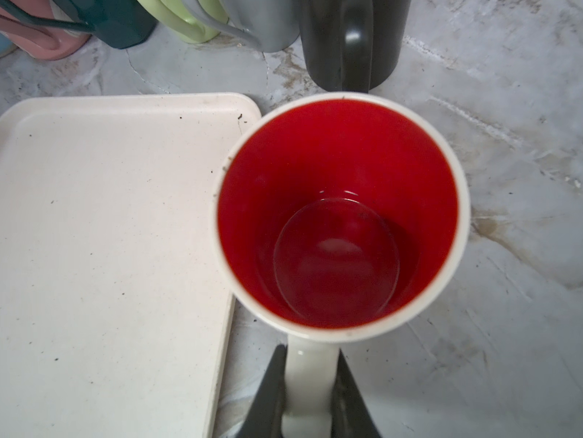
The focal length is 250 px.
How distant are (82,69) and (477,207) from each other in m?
0.39

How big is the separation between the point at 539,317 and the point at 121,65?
398mm

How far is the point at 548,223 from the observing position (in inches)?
5.54

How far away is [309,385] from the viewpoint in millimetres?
68

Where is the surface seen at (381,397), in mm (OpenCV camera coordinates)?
(51, 93, 135)

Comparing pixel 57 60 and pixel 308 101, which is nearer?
pixel 308 101

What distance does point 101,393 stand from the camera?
0.17 metres

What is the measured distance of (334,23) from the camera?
0.15 m

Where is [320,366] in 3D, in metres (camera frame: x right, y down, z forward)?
(0.008, 0.039, 0.069)

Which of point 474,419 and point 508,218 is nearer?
point 474,419

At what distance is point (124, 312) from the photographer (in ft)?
0.59

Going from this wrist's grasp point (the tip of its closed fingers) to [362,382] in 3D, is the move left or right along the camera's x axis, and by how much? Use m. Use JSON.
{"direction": "right", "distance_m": 0.035}

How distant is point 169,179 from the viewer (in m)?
0.21

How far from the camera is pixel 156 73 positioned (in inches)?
9.91

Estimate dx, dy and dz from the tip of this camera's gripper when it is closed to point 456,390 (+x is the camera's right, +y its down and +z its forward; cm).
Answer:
(8.5, 3.7, 3.4)

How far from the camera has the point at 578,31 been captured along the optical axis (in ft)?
0.56

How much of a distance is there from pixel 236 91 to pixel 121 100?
4.19 inches

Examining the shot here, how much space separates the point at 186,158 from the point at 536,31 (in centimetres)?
29.6

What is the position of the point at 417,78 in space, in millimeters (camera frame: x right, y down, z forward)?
(102, -105, 190)

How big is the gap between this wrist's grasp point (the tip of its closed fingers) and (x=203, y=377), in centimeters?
9.5

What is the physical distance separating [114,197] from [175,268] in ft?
0.28

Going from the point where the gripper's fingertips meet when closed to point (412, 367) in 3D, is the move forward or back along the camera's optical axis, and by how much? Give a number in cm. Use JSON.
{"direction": "forward", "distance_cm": 4.1}

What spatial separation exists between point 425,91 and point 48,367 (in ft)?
1.08

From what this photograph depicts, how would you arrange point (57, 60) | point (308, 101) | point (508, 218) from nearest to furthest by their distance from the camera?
point (308, 101), point (508, 218), point (57, 60)

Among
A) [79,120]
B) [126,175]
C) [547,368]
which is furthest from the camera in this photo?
[79,120]

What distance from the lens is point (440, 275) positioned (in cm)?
6.2

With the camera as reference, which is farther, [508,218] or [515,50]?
[515,50]
